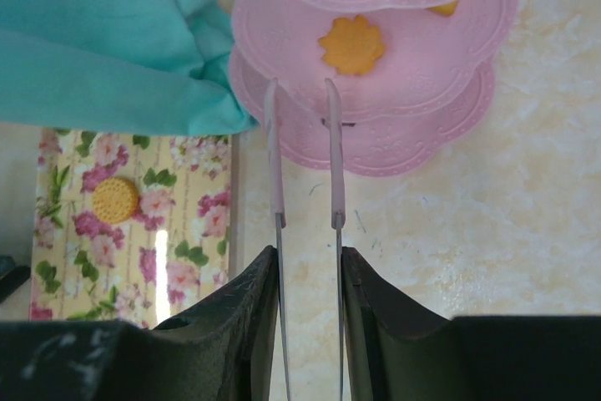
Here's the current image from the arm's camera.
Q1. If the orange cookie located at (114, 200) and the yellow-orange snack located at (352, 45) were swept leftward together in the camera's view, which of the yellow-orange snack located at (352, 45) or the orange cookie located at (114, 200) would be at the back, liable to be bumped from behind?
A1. the yellow-orange snack

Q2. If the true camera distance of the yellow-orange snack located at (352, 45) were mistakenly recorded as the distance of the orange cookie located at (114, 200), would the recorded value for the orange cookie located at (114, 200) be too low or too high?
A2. too low

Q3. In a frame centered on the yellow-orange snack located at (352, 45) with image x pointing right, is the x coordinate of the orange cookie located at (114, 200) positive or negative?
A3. negative

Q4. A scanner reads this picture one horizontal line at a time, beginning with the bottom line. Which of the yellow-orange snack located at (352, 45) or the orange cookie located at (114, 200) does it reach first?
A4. the orange cookie

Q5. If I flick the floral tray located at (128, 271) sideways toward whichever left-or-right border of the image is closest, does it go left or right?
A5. left

